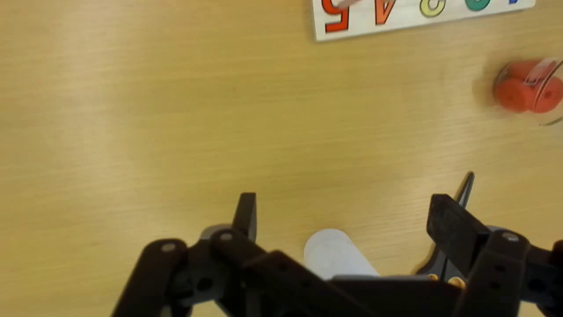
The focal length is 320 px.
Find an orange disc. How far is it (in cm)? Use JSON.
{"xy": [513, 91], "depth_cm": 32.2}
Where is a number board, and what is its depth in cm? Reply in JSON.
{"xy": [372, 16], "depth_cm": 29.6}
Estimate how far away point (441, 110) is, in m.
0.346
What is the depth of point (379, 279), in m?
0.097
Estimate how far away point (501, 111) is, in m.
0.355
